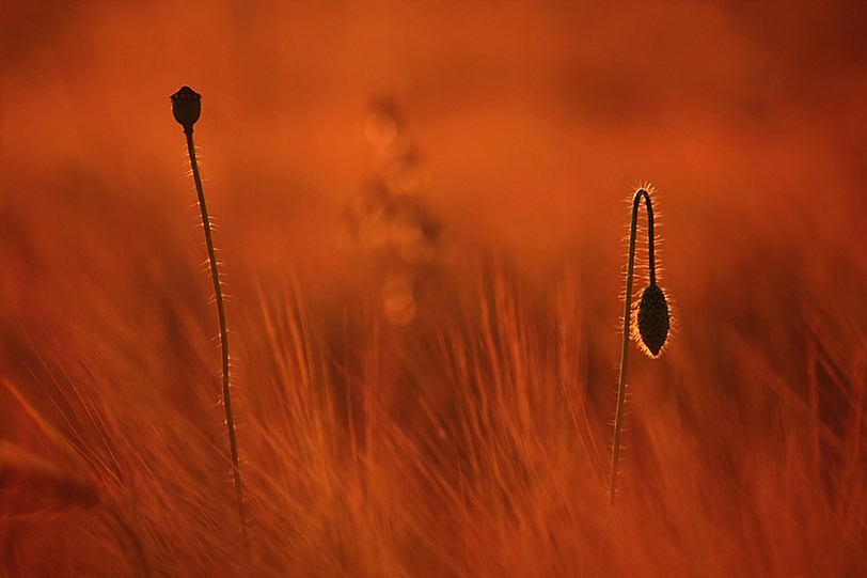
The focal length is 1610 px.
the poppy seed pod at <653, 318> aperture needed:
0.8 centimetres
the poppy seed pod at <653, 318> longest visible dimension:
2.1 centimetres
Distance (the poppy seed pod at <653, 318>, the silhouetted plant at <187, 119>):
14.2 centimetres
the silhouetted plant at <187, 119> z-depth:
42.6 centimetres
